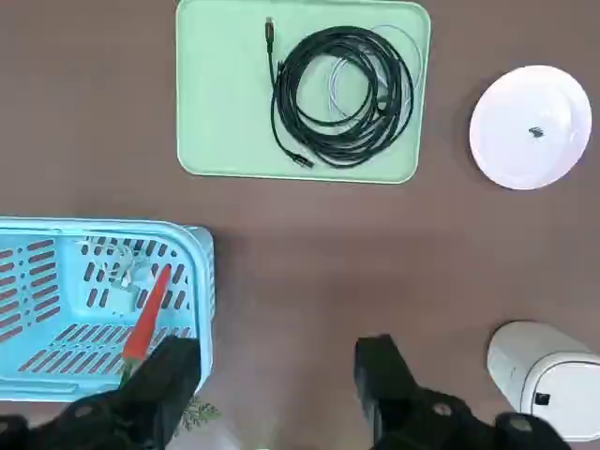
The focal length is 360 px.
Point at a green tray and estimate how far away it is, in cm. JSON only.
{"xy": [223, 84], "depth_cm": 55.7}
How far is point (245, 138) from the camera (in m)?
0.571
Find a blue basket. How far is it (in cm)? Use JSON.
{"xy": [71, 305], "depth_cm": 62.1}
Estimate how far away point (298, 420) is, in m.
0.660
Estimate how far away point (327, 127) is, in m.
0.564
